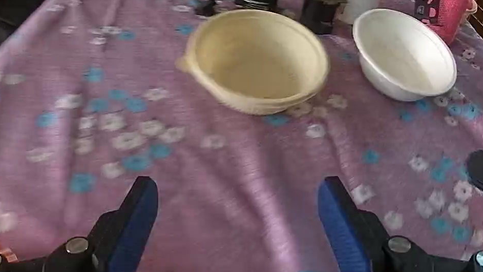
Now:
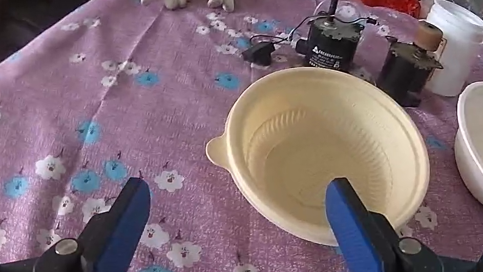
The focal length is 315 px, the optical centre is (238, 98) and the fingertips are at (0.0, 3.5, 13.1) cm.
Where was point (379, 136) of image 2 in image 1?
[295, 50]
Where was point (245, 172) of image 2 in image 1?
[204, 72]
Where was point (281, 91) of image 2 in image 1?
[223, 27]
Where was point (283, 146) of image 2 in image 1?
[231, 63]
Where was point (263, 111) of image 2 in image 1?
[212, 41]
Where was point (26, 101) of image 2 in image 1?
[38, 64]
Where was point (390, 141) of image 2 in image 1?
[302, 52]
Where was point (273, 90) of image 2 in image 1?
[217, 26]
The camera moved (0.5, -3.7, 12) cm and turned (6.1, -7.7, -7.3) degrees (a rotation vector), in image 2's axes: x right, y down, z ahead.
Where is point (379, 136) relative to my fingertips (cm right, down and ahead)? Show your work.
Same point in image 1: (295, 50)
Lens distortion: too large to triangulate
Depth: about 23.6 cm
Right of the camera: about 11.4 cm
Down from the camera: about 3.0 cm
Offset = (right, down, depth) - fingertips = (11.4, 3.0, 23.6) - (0.0, 3.5, 13.1) = (11.4, -0.5, 10.5) cm
Between the fingers? no
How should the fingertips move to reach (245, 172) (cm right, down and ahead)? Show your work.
Same point in image 1: (204, 72)
Lens distortion: small
Corrected for the turn = (204, 72) rotated by (-6.1, 7.7, 7.3) degrees = (248, 104)
Shift in y = 104 - 172 = -68 px
Pixels from centre = 104 - 98 = 6 px
Depth = (focal length * move down - pixels from centre * move ahead) / shift = (315 * (-3.7) - 6 * 12) / (-68) = (-1165.5 - 72) / (-68) = -1237.5 / (-68) = 18.2 cm
Right of the camera = (x - centre x) * depth / focal length = (245 - 238) * 18.2 / 315 = 0.4 cm
Down from the camera = (y - centre y) * depth / focal length = (172 - 98) * 18.2 / 315 = 4.3 cm
Offset = (right, down, depth) - fingertips = (0.4, 4.3, 18.2) - (0.0, 3.5, 13.1) = (0.4, 0.8, 5.1) cm
Between the fingers? no
